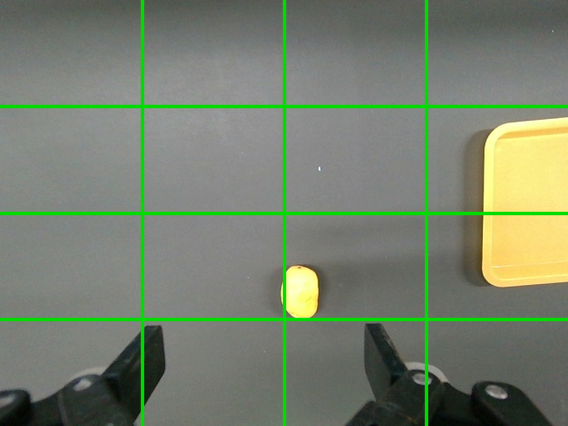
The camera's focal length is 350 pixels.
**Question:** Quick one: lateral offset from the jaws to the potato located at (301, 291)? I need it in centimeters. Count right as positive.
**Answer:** 3.2

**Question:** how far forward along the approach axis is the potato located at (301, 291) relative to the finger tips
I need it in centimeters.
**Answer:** 37.0

